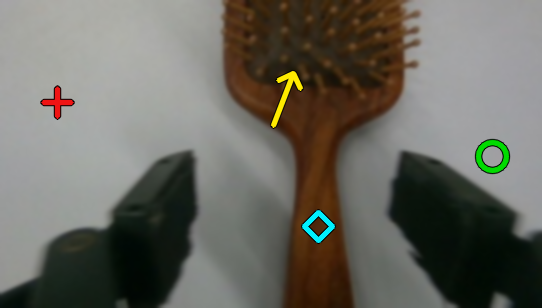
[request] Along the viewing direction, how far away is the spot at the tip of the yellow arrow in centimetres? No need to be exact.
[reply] 13
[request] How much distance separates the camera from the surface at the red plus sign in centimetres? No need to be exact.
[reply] 14
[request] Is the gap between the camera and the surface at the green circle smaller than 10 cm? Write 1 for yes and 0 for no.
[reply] 0
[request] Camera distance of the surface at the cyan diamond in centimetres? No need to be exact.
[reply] 13
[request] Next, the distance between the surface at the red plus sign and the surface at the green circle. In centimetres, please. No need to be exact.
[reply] 21
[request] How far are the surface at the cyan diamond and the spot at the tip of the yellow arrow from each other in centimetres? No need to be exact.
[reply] 6
